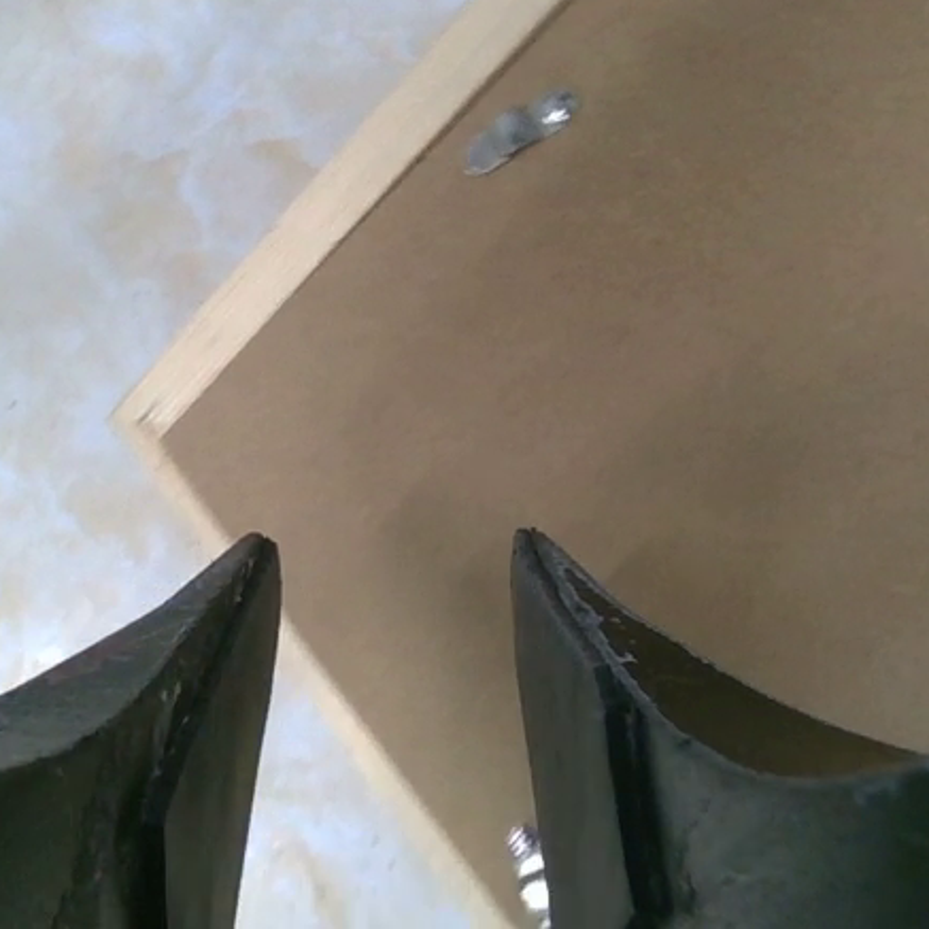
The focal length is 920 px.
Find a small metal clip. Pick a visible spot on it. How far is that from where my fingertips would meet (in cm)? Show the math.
Where the fingertips would meet: at (395, 552), depth ≈ 14.9 cm
Small metal clip: at (534, 122), depth ≈ 17.4 cm
Ahead = object depth - fingertip depth = 17.4 - 14.9 = 2.5 cm
Right of the fingertips ≈ 2.6 cm
Down from the fingertips ≈ -7.8 cm
Straight-line distance = √(ahead² + right² + down²) = √(2.5² + 2.6² + (-7.8)²) = 8.6 cm
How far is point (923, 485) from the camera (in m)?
0.15
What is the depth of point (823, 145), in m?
0.15
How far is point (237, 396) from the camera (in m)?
0.20
